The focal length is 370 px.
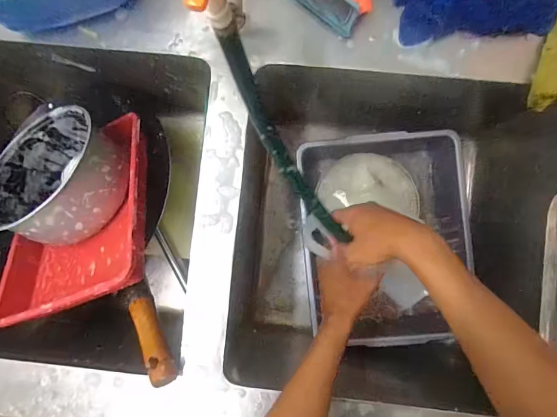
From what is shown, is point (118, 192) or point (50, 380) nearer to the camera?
point (50, 380)

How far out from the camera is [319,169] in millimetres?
787

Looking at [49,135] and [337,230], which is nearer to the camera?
[337,230]

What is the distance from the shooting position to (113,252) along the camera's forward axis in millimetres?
620

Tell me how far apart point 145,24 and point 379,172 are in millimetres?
463

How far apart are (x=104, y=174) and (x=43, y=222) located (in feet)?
0.372

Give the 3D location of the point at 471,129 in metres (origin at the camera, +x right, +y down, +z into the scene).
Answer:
(0.402, -0.164, 0.760)

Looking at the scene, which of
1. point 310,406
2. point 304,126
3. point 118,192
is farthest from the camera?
point 304,126

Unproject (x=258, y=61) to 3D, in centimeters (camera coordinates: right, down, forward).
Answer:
(-2.8, -20.7, 51.6)

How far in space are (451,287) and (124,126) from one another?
0.604 metres

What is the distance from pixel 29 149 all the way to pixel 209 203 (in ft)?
1.349

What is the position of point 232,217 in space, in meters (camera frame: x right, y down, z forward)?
(-0.064, 0.012, 0.515)

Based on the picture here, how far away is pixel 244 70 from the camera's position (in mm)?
373

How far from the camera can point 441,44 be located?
0.511 meters

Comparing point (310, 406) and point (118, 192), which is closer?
point (310, 406)

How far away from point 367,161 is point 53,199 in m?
0.530

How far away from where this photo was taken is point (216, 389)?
0.906 metres

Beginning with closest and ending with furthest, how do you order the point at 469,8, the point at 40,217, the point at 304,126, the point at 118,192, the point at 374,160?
the point at 469,8, the point at 40,217, the point at 118,192, the point at 374,160, the point at 304,126

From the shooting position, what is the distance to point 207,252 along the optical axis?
518 mm

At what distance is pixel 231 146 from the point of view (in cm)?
51.8

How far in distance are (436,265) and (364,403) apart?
260 millimetres

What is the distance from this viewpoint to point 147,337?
518 mm

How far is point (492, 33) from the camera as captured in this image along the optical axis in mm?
504
